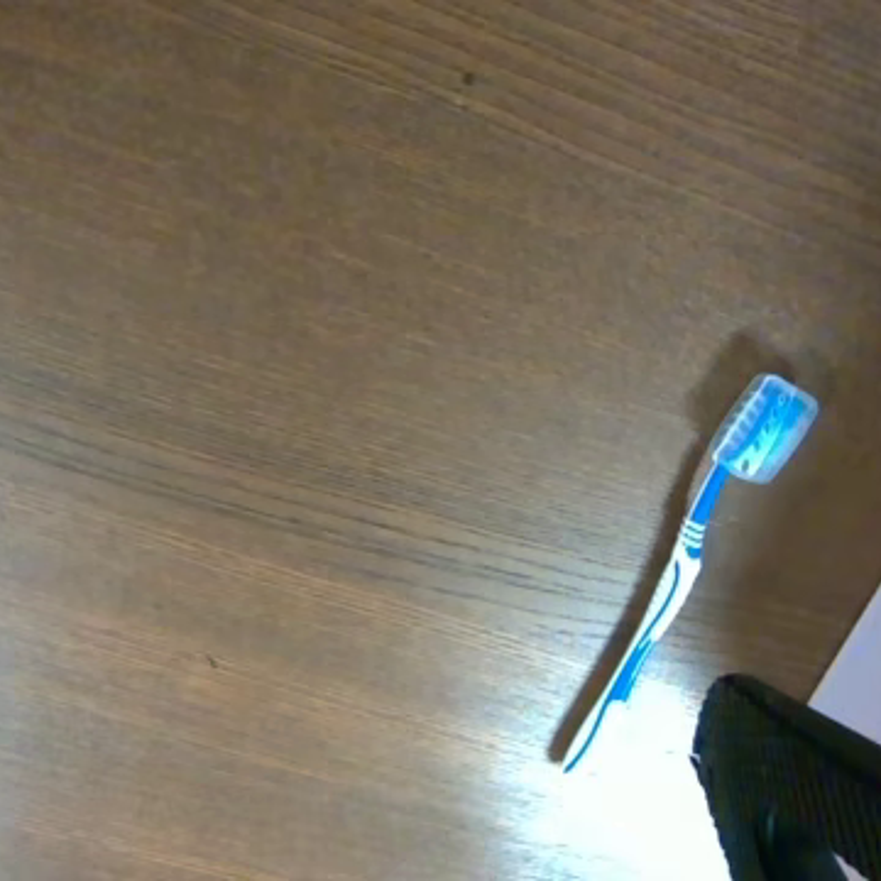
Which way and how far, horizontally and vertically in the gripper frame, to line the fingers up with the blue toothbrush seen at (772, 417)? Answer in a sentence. It's 0.15 meters right and 0.04 meters down in the gripper's frame.
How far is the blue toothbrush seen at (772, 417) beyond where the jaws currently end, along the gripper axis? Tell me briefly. Around 0.18 meters forward.
